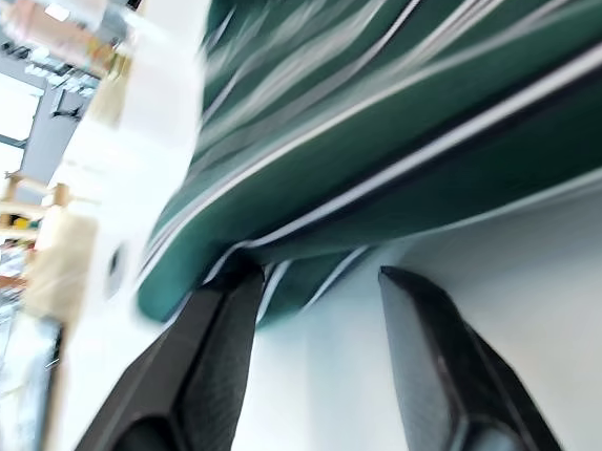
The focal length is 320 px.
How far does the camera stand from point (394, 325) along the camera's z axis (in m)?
0.075

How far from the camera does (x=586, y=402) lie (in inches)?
2.45

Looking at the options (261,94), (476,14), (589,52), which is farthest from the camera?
(261,94)

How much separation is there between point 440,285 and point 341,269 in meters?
0.033

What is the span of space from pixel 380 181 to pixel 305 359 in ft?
0.232

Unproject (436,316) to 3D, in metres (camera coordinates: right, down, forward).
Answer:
(0.029, 0.019, 0.065)

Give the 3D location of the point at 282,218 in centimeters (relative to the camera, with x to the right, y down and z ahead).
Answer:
(-0.5, -0.2, 8.0)

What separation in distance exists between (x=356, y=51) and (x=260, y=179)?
7.5cm

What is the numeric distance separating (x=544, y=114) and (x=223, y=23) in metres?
0.242

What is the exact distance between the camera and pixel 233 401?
7.2 cm

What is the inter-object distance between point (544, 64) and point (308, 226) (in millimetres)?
57

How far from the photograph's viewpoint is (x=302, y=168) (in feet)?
0.253

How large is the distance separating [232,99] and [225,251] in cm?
12.8

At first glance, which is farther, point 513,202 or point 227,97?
point 227,97

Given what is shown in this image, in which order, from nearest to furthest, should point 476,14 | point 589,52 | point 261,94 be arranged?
point 589,52, point 476,14, point 261,94

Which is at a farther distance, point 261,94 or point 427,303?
point 261,94

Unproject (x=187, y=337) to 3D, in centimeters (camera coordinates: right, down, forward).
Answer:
(-2.2, 2.2, 6.2)

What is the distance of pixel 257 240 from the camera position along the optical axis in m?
0.085

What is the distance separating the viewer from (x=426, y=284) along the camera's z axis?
0.241ft

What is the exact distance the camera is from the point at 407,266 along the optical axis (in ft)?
0.298

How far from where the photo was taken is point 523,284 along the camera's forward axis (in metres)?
0.075

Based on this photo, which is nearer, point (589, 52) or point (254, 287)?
point (589, 52)

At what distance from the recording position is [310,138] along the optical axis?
78mm
